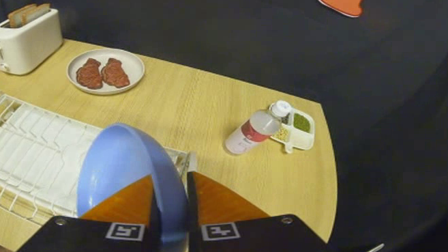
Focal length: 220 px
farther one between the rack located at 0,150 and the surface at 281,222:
The rack located at 0,150.
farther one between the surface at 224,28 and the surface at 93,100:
The surface at 224,28.
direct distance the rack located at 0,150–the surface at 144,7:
50.7 centimetres.
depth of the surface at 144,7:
45.2 centimetres.
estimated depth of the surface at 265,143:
54.0 centimetres.
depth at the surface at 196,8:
46.0 centimetres.
